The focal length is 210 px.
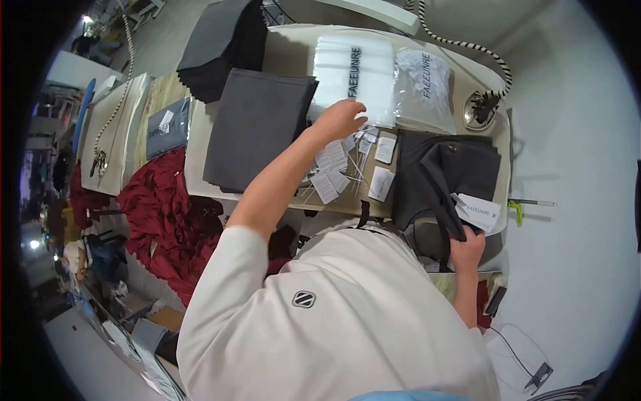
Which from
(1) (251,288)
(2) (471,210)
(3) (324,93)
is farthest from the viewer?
(3) (324,93)

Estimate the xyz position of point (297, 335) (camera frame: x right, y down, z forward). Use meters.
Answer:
(-0.040, 0.131, 0.176)

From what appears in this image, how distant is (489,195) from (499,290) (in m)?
0.82

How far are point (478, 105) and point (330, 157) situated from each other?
0.64 metres

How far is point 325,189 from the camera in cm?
68.4

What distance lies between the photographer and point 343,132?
424mm

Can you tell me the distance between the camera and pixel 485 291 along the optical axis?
0.81m

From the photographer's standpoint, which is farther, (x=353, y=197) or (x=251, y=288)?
(x=353, y=197)

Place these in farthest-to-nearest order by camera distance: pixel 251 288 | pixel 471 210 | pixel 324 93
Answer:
pixel 324 93, pixel 471 210, pixel 251 288

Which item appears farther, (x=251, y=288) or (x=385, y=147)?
(x=385, y=147)

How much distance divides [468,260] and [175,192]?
1037 mm

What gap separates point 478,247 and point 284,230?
1307mm

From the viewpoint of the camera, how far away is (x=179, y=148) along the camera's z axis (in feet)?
2.38

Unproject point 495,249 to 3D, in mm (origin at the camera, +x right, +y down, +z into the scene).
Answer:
(1348, 374, 1342)

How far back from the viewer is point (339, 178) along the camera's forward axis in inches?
26.83

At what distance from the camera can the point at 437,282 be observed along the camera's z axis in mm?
824

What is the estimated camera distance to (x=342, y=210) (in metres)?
0.70

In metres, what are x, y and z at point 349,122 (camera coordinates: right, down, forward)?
(0.027, -0.180, 0.426)

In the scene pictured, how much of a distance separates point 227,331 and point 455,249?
1.518ft

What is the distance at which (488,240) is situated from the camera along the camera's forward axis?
136.4 centimetres

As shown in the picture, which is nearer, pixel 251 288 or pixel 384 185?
pixel 251 288

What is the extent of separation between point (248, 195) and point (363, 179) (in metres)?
0.43

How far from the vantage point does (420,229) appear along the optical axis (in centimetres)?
151.5
